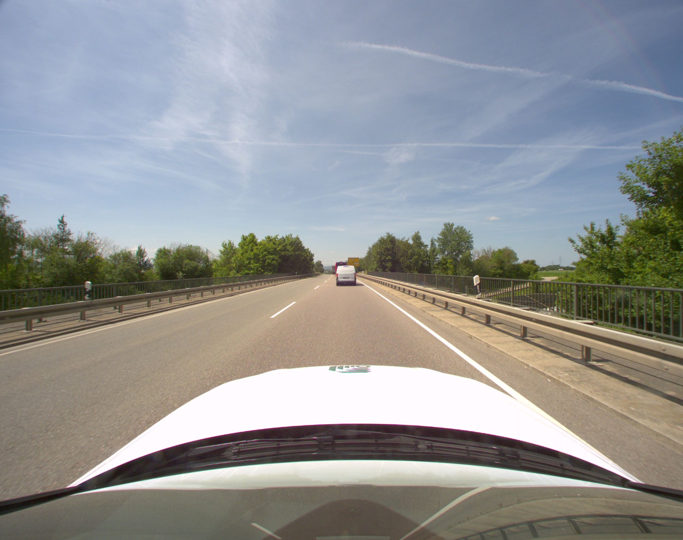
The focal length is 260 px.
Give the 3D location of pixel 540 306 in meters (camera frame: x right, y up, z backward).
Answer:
(5.78, -1.11, -7.62)

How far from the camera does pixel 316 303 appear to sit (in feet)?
37.7

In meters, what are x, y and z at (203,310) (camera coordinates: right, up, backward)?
(-5.87, -1.71, -10.53)

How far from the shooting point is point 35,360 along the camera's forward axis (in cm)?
475

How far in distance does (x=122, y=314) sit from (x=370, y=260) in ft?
184

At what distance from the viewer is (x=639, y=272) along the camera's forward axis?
7.03 metres

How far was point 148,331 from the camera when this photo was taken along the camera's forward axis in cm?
691

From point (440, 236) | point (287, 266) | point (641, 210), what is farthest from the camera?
point (440, 236)

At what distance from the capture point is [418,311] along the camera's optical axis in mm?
8937

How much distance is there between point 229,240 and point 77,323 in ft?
121

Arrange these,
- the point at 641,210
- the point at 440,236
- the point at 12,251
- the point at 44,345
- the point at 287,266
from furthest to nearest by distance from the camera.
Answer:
the point at 440,236
the point at 287,266
the point at 12,251
the point at 641,210
the point at 44,345

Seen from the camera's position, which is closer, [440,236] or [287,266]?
[287,266]

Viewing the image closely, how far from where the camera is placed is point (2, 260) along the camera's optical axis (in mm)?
28852

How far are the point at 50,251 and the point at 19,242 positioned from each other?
5141 mm

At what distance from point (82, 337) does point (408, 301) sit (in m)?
10.5

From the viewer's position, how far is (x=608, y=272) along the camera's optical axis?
866 cm

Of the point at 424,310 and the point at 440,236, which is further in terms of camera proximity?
the point at 440,236

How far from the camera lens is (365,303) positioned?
11.0 meters

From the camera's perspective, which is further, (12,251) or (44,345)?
(12,251)

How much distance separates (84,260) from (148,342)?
44863 mm

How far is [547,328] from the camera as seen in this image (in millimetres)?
4132

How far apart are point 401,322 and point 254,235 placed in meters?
42.6

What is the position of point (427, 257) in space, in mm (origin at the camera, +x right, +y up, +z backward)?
(19398, 2526, -61365)
